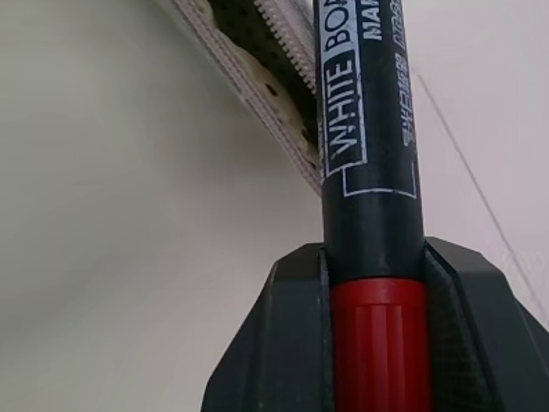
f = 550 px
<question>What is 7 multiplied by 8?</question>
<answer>It is 56</answer>
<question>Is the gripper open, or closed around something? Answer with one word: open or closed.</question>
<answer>Closed</answer>
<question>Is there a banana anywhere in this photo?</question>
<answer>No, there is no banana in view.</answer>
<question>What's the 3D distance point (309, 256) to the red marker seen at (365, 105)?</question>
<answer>2.9 cm</answer>
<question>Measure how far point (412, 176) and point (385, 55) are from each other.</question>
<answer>2.3 cm</answer>
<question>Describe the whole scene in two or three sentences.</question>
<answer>A whiteboard marker with a black body, white lettering and a red end is between two dark gripper fingers. Behind it, near the top, is part of a pale fabric item with a zipper and a dotted lining. The background is plain and whitish, with a thin line running across the right side.</answer>
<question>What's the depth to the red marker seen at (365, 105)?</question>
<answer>9.6 cm</answer>
